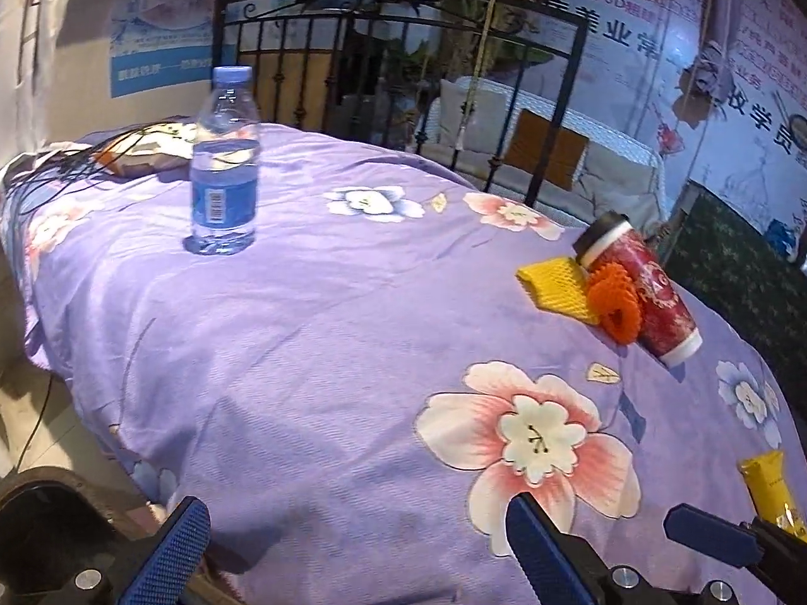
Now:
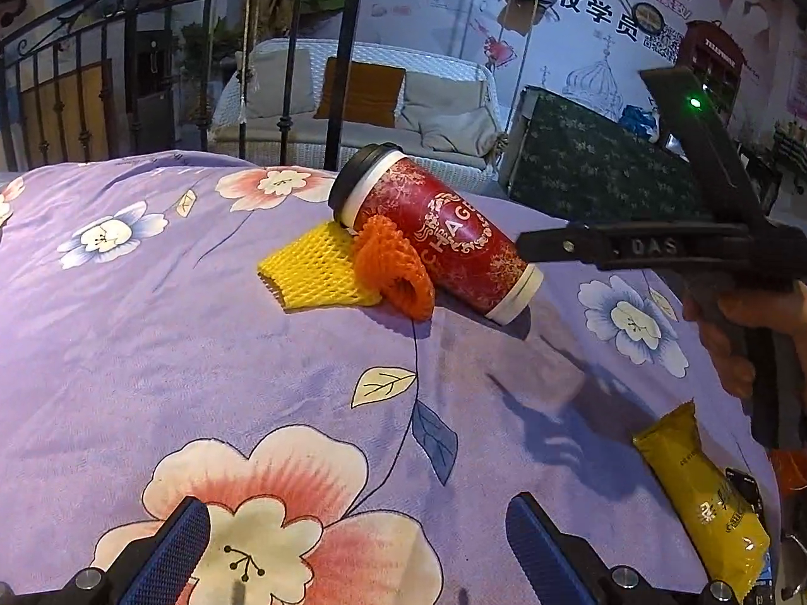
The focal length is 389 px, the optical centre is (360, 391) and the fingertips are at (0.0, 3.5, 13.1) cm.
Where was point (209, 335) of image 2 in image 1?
[490, 302]
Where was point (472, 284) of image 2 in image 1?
[659, 331]
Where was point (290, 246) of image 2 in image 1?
[542, 264]
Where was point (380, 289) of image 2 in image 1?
[600, 315]
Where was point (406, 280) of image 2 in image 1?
[622, 313]
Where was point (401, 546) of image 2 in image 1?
[624, 461]
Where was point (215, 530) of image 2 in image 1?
[526, 412]
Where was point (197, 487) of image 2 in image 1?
[506, 387]
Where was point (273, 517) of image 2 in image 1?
[561, 416]
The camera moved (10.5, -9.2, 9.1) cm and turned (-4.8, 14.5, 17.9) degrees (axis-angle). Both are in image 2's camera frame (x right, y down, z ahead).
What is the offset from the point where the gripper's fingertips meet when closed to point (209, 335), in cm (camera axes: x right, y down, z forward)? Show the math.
Same point in image 1: (490, 302)
Lens distortion: too large to triangulate
Estimated depth ~ 25.6 cm
Right of the camera ~ -10.5 cm
Down from the camera ~ -3.9 cm
From the fingertips = (right, down, depth) - fingertips = (-10.5, -3.9, 25.6) - (0.0, 3.5, 13.1) = (-10.5, -7.4, 12.5) cm
Between the fingers? no
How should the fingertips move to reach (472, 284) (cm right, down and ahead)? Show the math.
Same point in image 1: (659, 331)
Lens distortion: too large to triangulate
Estimated depth ~ 28.5 cm
Right of the camera ~ 8.7 cm
Down from the camera ~ -8.4 cm
From the fingertips = (right, down, depth) - fingertips = (8.7, -8.4, 28.5) - (0.0, 3.5, 13.1) = (8.7, -11.9, 15.4) cm
Between the fingers? no
